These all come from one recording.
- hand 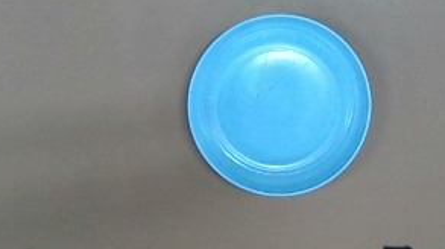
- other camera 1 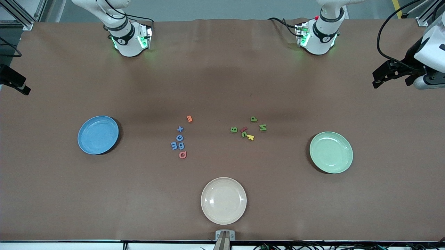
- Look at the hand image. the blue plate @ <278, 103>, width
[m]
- approx. 0.199 m
